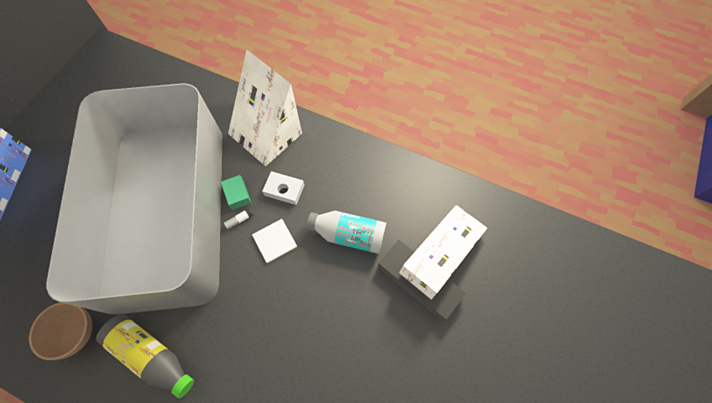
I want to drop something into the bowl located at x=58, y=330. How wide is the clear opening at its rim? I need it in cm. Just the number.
7.8
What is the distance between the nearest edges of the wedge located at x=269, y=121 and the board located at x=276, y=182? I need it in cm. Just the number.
2.6
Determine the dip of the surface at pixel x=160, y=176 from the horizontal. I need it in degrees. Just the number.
0
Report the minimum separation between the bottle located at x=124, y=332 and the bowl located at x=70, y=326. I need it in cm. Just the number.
1.8
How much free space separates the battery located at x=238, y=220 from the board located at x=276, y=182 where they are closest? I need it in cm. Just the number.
3.7
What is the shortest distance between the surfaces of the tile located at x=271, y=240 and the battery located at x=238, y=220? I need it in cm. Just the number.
3.2
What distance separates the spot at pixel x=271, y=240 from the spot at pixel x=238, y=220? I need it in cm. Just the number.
6.9
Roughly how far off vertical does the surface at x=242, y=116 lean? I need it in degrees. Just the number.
33
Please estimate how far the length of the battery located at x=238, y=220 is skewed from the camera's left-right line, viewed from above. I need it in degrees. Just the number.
34
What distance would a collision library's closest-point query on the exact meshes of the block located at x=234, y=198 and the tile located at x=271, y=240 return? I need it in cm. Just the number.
5.9
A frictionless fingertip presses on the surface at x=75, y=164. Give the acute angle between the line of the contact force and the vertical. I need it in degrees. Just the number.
90
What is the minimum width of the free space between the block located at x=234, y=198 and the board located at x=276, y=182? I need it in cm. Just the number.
2.7
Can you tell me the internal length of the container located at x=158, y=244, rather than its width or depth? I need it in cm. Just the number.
35.0
